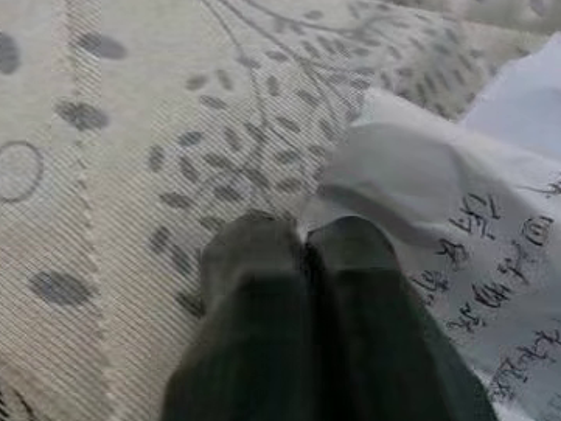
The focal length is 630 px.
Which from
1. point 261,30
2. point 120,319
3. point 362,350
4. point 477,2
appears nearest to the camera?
point 362,350

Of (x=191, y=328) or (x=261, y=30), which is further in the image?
(x=261, y=30)

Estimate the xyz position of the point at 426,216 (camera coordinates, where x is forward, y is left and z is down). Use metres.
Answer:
(0.102, -0.023, 0.001)

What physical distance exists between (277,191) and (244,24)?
4.1 centimetres

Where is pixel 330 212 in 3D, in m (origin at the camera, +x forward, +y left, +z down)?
(0.110, -0.008, 0.000)

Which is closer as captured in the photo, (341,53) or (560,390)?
(560,390)

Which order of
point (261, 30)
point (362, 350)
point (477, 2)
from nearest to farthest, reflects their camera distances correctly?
point (362, 350), point (261, 30), point (477, 2)

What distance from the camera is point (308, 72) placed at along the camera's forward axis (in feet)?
0.429

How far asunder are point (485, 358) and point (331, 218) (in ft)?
0.116

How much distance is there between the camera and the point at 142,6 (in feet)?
0.400

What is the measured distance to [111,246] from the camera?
0.096 meters

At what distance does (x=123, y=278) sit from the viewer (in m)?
0.094

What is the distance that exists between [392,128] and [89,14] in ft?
0.197

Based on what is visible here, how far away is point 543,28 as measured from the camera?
0.180 metres

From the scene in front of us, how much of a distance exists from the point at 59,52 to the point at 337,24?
63 millimetres

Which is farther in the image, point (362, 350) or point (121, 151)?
point (121, 151)

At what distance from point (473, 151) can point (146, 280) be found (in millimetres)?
54

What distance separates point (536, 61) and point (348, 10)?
0.049 m

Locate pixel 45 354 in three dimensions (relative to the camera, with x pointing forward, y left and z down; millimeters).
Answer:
(85, 32, 20)

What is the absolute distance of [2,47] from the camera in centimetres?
10.6

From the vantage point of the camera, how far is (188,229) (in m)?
0.101

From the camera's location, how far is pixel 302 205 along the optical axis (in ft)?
0.366

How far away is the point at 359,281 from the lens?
0.081 m
